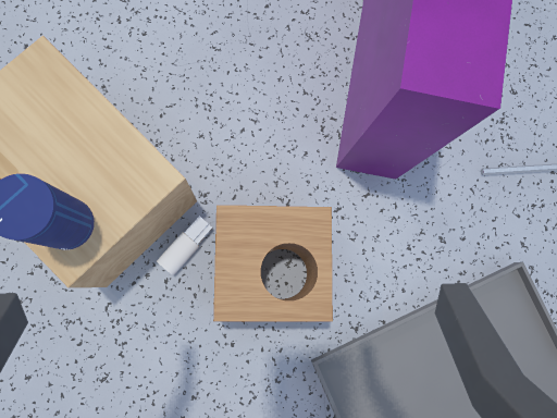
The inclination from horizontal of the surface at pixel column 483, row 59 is 0°.
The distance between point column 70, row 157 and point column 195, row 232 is 0.094 meters.
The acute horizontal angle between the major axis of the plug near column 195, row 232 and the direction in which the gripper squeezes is 48°.
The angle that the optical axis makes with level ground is 80°.
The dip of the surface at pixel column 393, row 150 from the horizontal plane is 90°.
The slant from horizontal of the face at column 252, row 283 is 0°.
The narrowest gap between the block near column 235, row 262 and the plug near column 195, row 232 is 0.004 meters.
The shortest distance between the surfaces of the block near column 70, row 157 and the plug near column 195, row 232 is 0.009 meters.
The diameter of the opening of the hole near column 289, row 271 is 0.034 meters.
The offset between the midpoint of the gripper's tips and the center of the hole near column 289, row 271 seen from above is 0.033 meters.
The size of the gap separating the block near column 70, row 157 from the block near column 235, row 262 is 0.019 meters.
